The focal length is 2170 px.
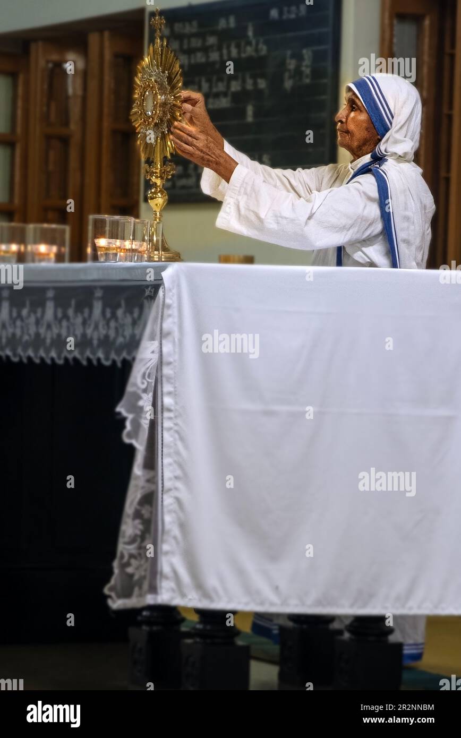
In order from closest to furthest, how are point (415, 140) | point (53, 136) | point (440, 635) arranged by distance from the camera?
1. point (415, 140)
2. point (440, 635)
3. point (53, 136)

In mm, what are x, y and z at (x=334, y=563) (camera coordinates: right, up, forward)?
(215, -402, 4489)

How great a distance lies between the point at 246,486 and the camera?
4414 mm

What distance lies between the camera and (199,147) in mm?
5013

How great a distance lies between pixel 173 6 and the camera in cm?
1182

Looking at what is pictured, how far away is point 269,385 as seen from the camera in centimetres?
445

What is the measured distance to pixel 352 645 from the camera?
4913mm

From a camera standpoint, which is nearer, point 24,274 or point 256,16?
point 24,274

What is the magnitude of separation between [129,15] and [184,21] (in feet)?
2.41

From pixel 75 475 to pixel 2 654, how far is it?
0.62 m

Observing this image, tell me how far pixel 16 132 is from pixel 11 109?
21 centimetres

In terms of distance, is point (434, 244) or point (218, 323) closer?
point (218, 323)

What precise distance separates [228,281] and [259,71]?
668cm

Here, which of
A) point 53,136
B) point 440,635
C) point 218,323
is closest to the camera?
point 218,323

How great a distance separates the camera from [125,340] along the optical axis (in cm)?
510

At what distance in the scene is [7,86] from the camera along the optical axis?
46.7 ft

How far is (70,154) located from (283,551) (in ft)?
30.4

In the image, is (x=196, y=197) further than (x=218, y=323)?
Yes

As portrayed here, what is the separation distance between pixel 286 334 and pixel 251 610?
570 mm

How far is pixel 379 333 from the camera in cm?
454

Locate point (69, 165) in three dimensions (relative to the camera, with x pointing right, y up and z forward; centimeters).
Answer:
(-100, 126, 1348)

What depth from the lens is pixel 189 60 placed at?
38.2ft

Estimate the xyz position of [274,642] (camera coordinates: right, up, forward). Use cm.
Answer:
(11, -68, 538)
